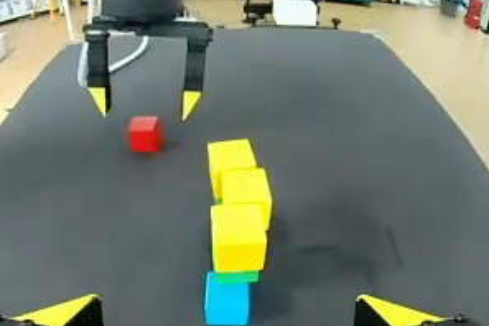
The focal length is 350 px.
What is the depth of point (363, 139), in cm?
40.6
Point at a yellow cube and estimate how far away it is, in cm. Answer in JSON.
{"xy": [239, 236], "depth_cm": 19.3}
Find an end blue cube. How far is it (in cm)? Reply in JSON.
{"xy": [224, 298], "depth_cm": 22.9}
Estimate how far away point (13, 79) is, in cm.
222.2
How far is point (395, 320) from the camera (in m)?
0.08
